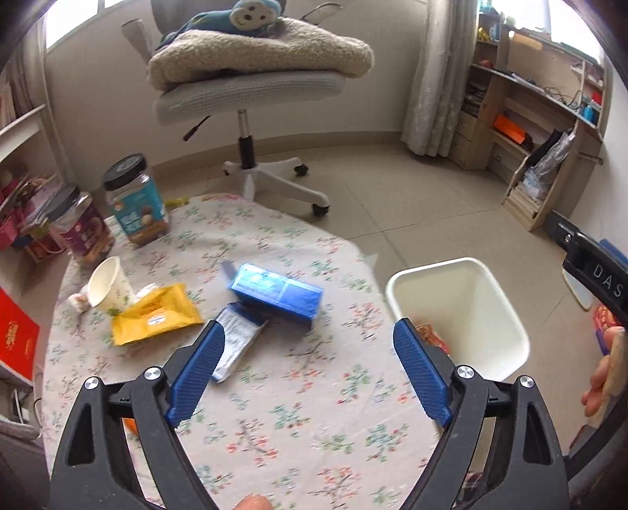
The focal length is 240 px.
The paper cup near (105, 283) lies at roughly 10.0 inches from the camera.
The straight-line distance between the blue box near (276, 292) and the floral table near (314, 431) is 6.4 inches.
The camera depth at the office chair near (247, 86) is 14.8 inches.
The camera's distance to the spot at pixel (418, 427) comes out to 8.1 inches.
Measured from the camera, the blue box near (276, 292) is 10.6 inches away.
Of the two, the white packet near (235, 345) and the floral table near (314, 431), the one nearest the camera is the floral table.
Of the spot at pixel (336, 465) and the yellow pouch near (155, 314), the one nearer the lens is the spot at pixel (336, 465).
